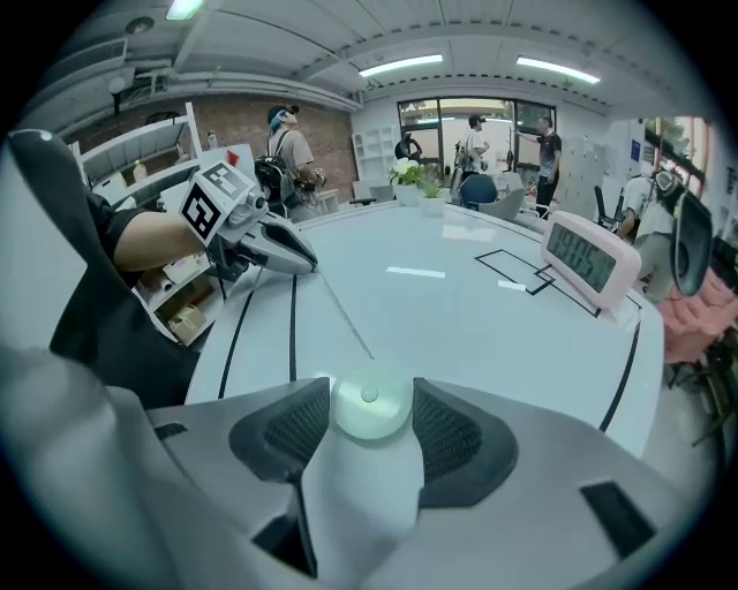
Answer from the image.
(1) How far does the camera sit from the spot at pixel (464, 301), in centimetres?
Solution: 16.5
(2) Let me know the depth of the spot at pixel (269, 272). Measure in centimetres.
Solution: 29.0
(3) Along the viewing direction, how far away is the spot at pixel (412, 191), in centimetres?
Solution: 49.8
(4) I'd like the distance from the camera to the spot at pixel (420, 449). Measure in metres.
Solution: 0.078
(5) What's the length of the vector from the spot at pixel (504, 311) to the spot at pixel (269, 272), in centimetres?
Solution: 35.1
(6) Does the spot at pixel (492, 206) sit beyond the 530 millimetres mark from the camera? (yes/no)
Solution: yes
